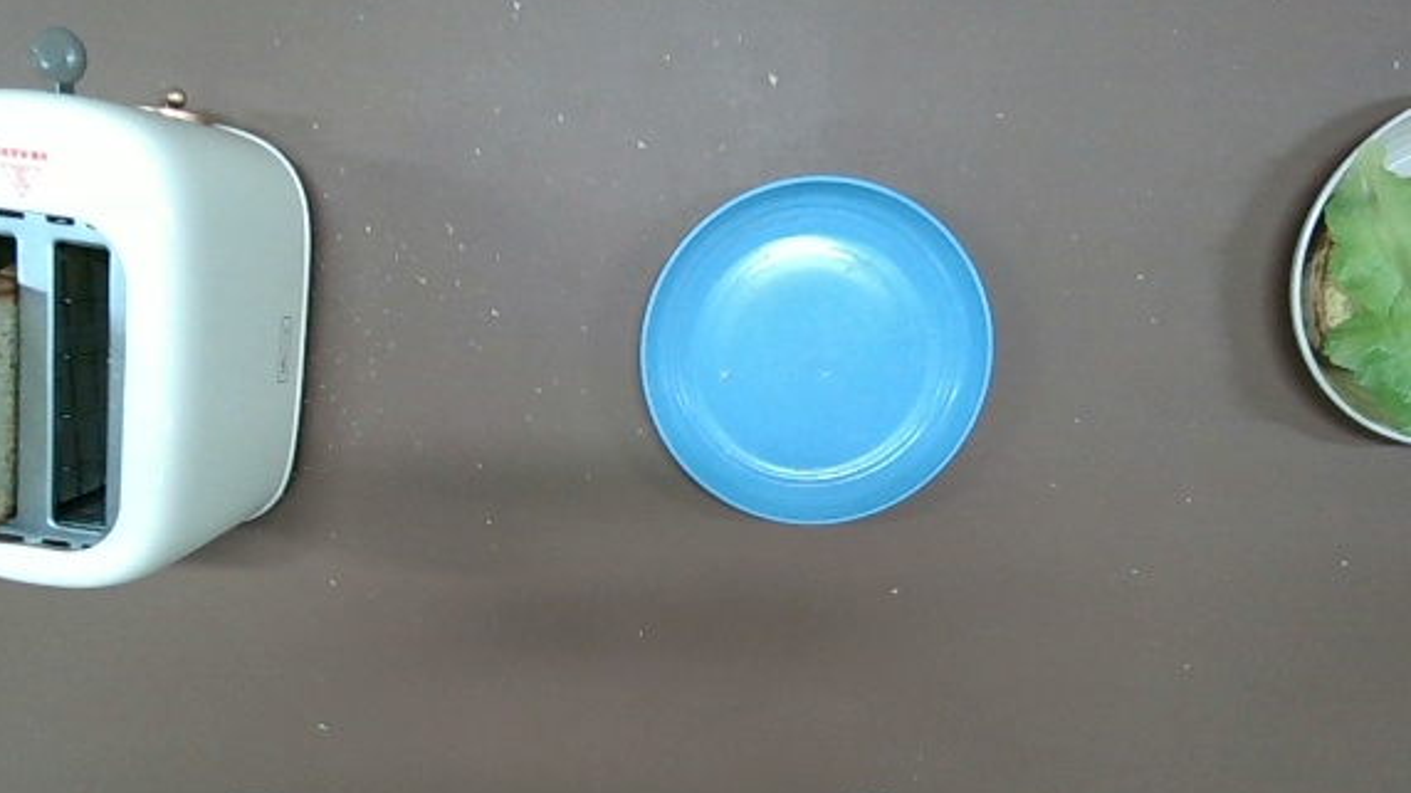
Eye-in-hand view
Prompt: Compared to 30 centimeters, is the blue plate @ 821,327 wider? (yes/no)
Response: no

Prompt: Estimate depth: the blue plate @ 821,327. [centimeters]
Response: Estimated at 55.6 centimeters.

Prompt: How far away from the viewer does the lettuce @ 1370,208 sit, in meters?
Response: 0.510 meters, roughly.

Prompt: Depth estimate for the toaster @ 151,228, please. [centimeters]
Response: It's about 40.8 centimeters away.

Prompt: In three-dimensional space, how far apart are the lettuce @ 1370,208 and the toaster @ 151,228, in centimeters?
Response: It comes to 61.3 centimeters.

